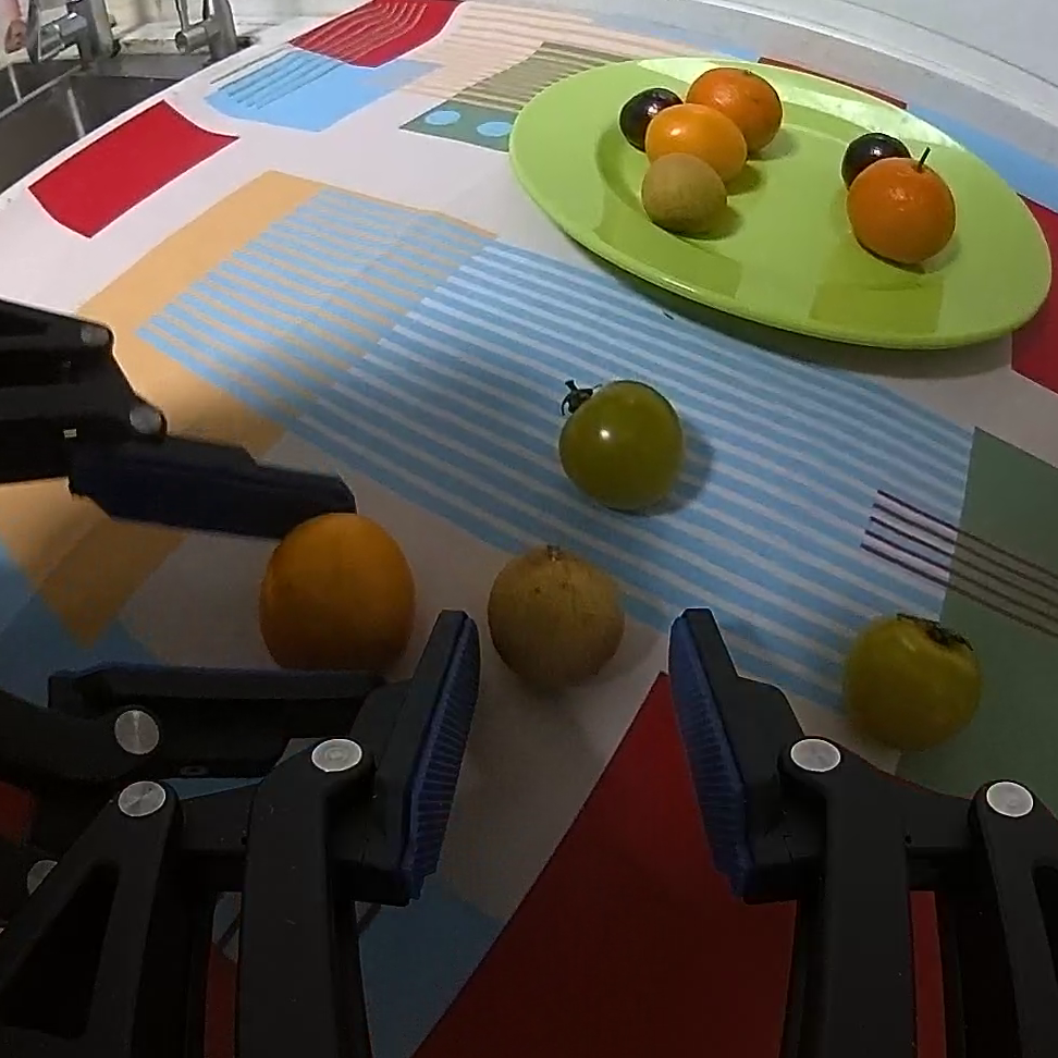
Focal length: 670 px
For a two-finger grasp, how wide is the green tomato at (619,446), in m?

0.028 metres.

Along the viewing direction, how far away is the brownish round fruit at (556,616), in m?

0.115 metres.

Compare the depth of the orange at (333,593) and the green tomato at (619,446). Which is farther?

The green tomato.

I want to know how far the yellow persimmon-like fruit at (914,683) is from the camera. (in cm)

10.7 centimetres.

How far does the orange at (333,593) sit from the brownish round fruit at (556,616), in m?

0.040 metres.

